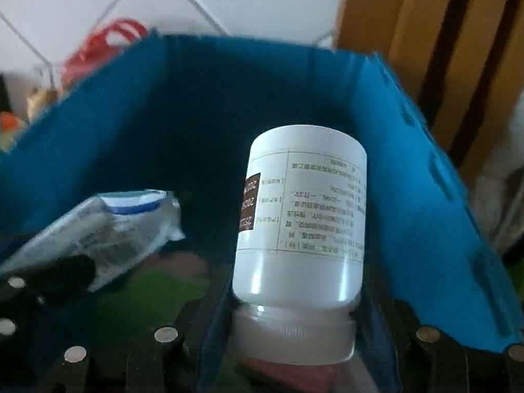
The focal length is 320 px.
Tell me how wide the white pill bottle near x=304, y=219 is. In inches, please. Leave out the unit.

1.6

What's the depth of the packet near x=97, y=235 in this frame, in inches? Leave out the unit.

4.9

How far off is the white pill bottle near x=304, y=219 from whoever took this picture, in inches? Leave out the unit.

3.7

depth from camera for the bin near x=438, y=188
In inches, please. Leave out the unit.

9.8

